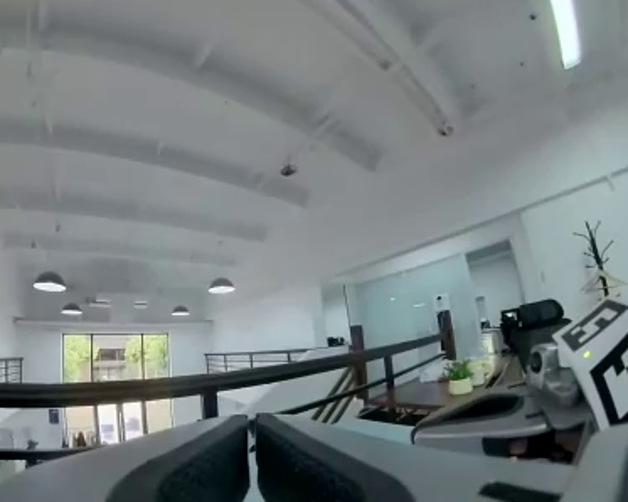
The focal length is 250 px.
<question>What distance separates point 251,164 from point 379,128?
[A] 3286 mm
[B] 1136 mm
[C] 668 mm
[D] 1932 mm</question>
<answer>[D]</answer>
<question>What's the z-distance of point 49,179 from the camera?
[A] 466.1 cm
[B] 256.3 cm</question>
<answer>[B]</answer>
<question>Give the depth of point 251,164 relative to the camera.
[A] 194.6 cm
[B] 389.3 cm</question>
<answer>[B]</answer>
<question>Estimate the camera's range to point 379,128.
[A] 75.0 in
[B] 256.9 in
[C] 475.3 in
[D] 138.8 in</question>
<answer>[D]</answer>
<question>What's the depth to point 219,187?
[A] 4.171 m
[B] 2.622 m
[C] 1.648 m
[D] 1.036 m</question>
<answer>[A]</answer>
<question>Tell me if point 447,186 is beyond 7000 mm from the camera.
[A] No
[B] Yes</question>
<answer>[A]</answer>
